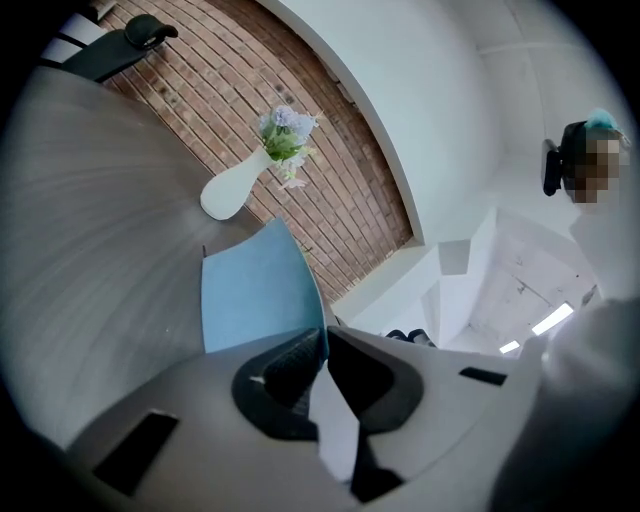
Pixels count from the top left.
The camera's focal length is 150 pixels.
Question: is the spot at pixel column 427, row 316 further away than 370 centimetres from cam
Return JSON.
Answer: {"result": false}

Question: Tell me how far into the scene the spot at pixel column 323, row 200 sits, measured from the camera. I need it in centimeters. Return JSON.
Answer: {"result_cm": 70.5}

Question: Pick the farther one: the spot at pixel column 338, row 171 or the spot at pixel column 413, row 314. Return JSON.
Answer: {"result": "spot at pixel column 413, row 314"}

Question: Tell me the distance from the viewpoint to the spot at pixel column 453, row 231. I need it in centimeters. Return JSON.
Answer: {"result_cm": 79.2}

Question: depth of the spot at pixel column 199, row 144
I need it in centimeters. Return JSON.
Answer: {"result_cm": 42.8}

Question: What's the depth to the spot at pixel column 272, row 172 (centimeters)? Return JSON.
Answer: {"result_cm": 58.1}

